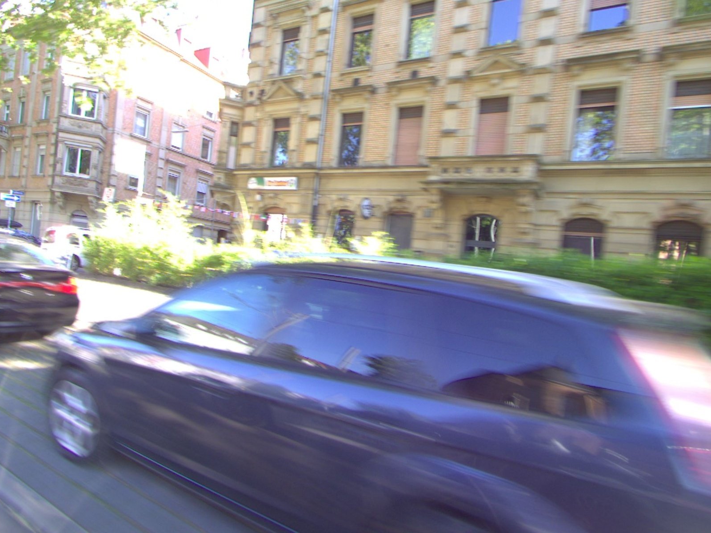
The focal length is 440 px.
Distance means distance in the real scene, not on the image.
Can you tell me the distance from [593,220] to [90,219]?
29.1 m

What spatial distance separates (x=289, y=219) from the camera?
18566 mm

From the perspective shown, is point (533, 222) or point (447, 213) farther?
point (447, 213)

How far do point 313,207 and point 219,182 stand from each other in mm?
5192

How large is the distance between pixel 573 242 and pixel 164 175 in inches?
1139

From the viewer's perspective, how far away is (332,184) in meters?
17.8

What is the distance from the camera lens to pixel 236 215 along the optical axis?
65.3ft

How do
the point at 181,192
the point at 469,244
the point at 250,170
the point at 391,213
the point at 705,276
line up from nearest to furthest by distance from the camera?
the point at 705,276 < the point at 469,244 < the point at 391,213 < the point at 250,170 < the point at 181,192

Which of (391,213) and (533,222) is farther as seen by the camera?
(391,213)

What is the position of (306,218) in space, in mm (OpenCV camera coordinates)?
(-2039, -1886, 18099)

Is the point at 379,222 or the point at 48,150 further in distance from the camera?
the point at 48,150

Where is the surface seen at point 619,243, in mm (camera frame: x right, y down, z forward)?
(7635, -625, 12944)

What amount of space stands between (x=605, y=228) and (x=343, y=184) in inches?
364

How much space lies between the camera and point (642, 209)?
12.7 m

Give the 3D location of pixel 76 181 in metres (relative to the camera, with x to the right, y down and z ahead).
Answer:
(-17.62, -5.14, 27.37)

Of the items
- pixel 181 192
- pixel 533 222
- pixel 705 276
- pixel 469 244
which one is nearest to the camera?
pixel 705 276

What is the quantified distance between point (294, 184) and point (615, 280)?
13278mm

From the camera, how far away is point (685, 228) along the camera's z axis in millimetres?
12517

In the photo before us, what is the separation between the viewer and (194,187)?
35.3 metres

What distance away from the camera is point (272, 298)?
87.9 inches

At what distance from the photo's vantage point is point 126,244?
14.3 metres

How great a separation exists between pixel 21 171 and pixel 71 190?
6.57m

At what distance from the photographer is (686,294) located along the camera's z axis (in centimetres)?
706
